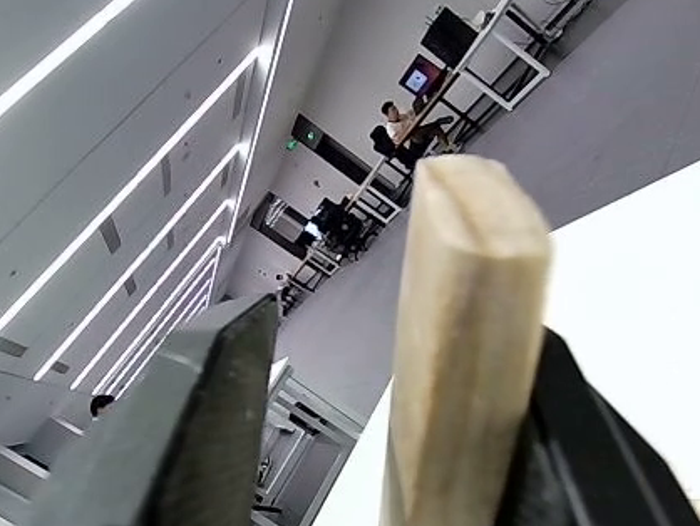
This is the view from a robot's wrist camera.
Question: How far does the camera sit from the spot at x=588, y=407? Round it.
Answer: Close to 6 cm.

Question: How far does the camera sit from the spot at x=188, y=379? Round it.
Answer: Close to 7 cm.

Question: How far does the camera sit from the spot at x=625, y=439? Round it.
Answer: Close to 6 cm.

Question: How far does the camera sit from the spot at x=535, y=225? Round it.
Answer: Close to 6 cm.

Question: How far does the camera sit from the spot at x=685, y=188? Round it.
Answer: Close to 43 cm.

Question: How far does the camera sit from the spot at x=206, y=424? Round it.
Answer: Close to 6 cm.

